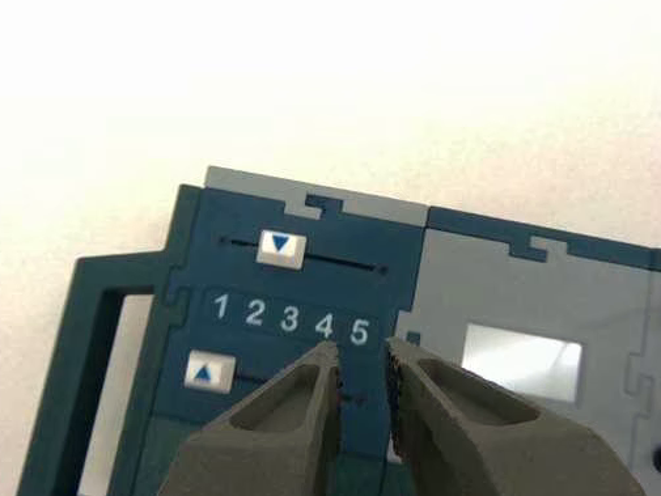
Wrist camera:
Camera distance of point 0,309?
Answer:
0.326 m.
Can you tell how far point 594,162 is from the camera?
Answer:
0.344 m.
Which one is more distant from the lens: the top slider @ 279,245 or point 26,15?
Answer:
Point 26,15.
